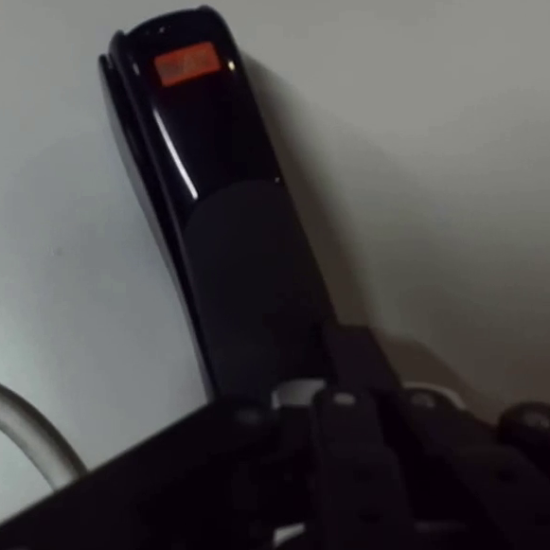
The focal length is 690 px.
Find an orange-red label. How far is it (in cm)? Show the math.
Pixel: (186, 63)
Edge pixels: (157, 73), (217, 54)
Span in pixels = √((217 - 157)² + (73 - 54)²) = 63 px
Real span ≈ 1.7 cm
Depth = focal length × real span / span in pixels = 690 × 1.7 / 63 = 18.6 cm
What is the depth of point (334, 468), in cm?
9.9
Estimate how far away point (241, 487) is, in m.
0.12
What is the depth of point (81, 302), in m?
0.21
